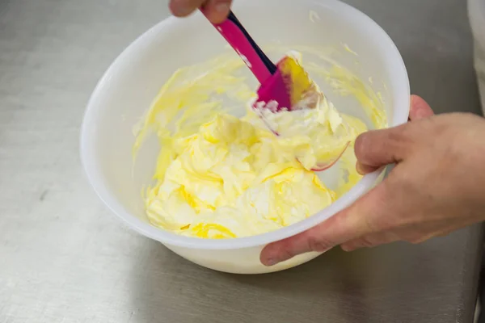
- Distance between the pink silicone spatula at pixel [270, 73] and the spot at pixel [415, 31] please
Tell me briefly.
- ~20.3 cm
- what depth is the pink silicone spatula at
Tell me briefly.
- That's 60.1 cm.
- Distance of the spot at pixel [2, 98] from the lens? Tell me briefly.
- Maybe 76.5 cm.
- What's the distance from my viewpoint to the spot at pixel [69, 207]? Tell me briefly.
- The camera is 67.1 cm from the spot at pixel [69, 207].
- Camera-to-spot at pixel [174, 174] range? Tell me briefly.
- Estimated at 66.2 cm.
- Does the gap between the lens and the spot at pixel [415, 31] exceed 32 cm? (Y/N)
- Y
